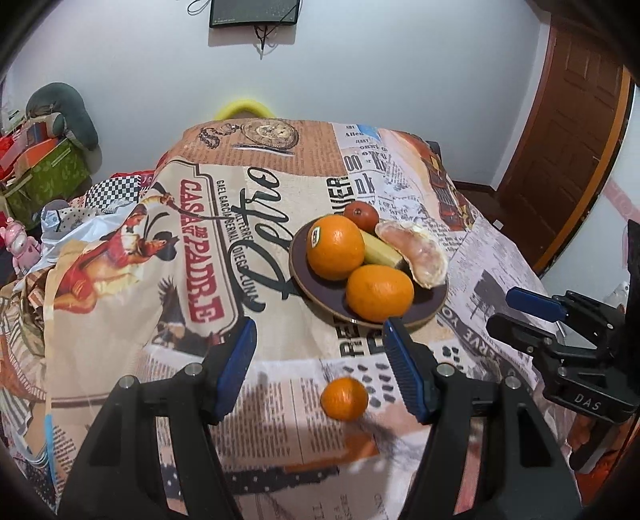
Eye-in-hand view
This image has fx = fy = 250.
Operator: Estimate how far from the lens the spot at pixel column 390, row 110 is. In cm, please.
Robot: 121.9 cm
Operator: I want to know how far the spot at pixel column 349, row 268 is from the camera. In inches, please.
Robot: 9.4 in
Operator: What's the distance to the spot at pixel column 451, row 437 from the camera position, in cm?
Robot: 4.3 cm
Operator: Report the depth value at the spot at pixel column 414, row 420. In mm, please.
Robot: 175 mm
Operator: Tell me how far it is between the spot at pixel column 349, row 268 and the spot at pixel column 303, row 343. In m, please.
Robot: 0.084 m
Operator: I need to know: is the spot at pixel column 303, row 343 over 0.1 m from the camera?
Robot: Yes
